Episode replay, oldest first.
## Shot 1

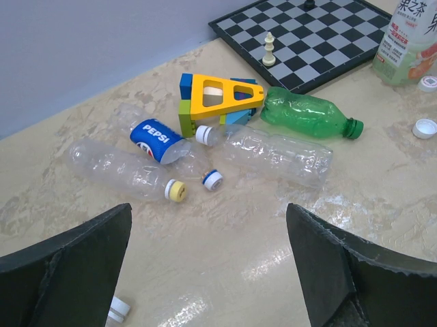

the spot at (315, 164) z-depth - 40 centimeters
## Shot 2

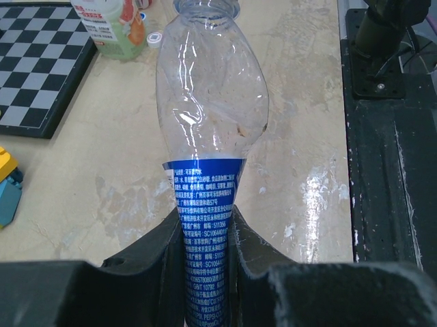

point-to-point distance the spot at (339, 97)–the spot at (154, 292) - 41 centimeters
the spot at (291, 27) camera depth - 48 centimeters
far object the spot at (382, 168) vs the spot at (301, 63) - the spot at (301, 63)
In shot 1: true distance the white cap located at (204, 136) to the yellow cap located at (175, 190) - 11 centimeters
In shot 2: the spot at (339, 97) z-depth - 40 centimeters
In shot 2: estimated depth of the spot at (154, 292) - 7 centimeters
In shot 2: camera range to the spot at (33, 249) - 33 centimeters
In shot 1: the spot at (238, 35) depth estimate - 59 centimeters
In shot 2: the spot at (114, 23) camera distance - 41 centimeters
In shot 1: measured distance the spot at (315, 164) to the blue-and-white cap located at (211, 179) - 16 centimeters
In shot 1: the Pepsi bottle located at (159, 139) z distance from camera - 42 centimeters
